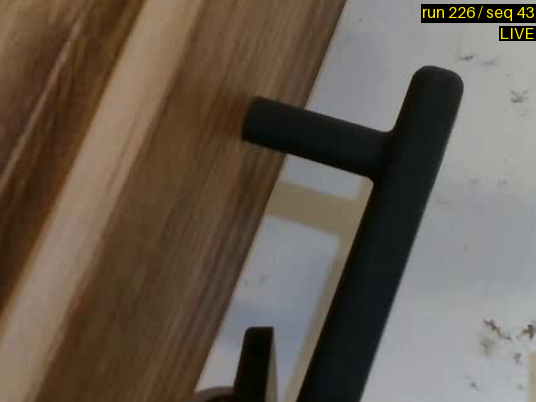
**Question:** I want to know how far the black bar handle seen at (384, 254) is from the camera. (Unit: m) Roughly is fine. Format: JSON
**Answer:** {"value_m": 0.20}

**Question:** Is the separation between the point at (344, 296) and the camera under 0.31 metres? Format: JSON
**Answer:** {"value": true}

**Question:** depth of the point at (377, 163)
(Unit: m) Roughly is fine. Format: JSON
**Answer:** {"value_m": 0.21}

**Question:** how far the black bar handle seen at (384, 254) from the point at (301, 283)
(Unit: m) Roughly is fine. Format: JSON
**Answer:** {"value_m": 0.08}

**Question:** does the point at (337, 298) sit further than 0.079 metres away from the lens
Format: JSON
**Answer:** {"value": true}

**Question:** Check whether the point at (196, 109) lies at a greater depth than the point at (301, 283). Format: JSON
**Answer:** {"value": false}

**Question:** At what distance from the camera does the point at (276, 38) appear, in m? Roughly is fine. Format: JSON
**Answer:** {"value_m": 0.23}

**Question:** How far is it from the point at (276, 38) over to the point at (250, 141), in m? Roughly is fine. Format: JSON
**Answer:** {"value_m": 0.03}

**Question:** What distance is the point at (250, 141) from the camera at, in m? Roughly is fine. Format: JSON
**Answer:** {"value_m": 0.22}

